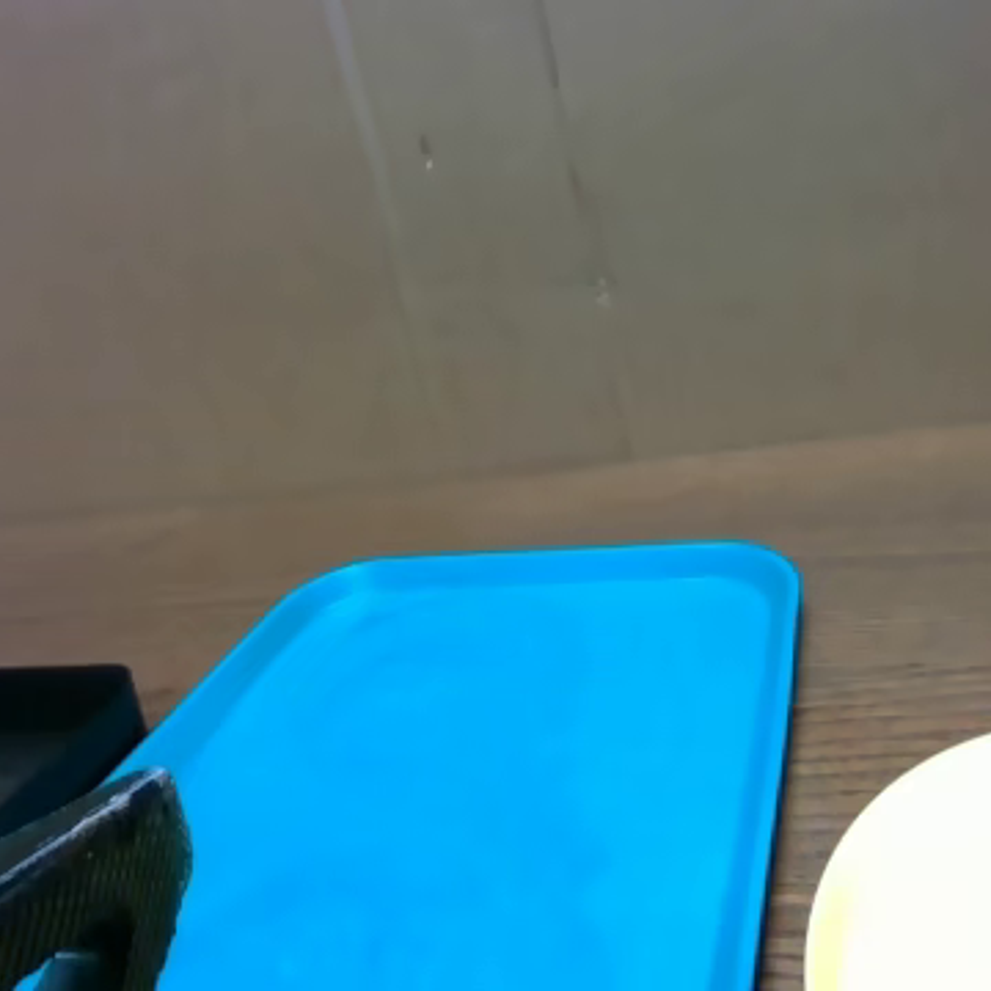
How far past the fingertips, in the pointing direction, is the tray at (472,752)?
about 0.234 meters
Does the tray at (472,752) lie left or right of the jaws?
left
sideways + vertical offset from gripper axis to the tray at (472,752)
0.061 meters left, 0.193 meters down
